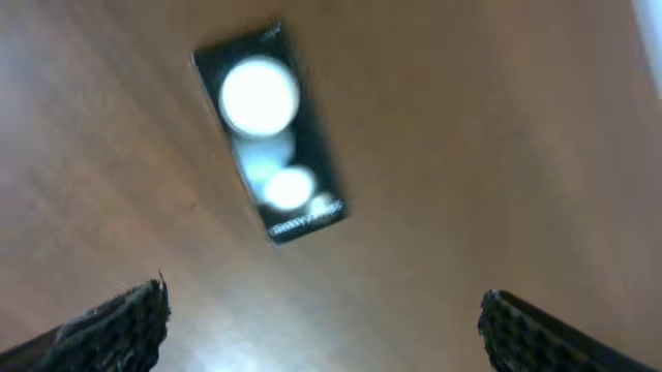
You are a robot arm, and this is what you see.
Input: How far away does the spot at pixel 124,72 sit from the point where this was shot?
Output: 0.230 m
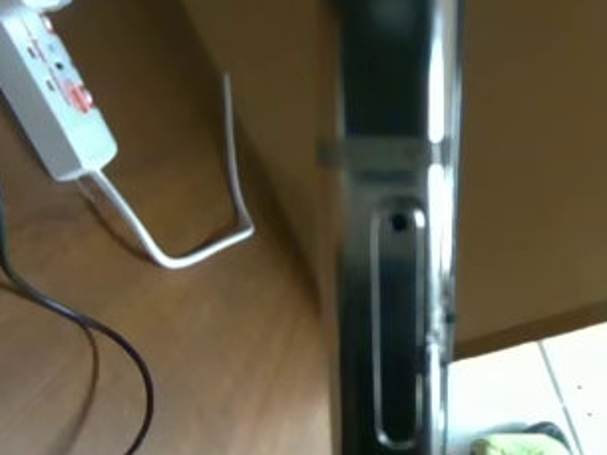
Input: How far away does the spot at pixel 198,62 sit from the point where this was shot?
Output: 0.784 m
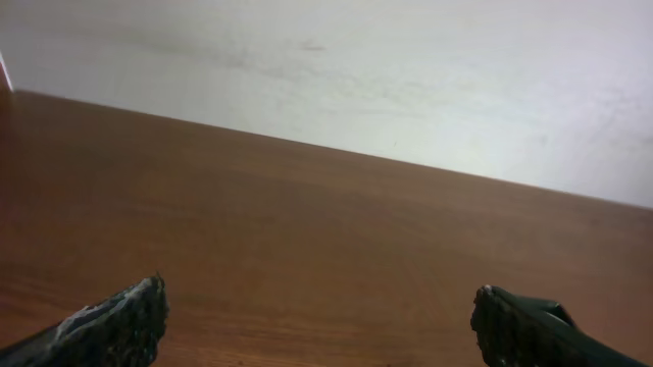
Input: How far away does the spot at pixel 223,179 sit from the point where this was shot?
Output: 0.464 m
